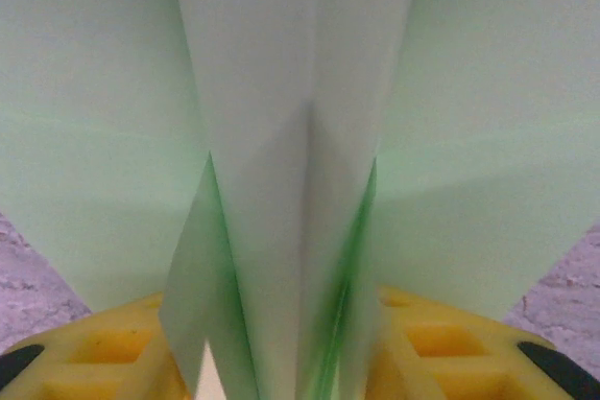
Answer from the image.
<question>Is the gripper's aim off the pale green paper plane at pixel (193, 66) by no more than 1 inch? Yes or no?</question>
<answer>No</answer>
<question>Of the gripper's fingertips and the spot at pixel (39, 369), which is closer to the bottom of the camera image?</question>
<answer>The spot at pixel (39, 369)</answer>
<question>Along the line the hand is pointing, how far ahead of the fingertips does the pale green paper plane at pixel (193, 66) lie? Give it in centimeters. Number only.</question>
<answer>1.0</answer>
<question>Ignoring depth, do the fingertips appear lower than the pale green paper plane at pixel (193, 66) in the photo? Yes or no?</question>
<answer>Yes</answer>
